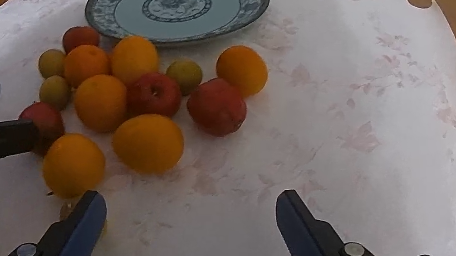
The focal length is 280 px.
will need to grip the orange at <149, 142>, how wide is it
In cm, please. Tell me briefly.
Somewhere near 3.8 centimetres.
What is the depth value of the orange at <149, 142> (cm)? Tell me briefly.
That's 13.8 centimetres.
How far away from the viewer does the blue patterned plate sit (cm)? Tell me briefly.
About 26.2 centimetres.
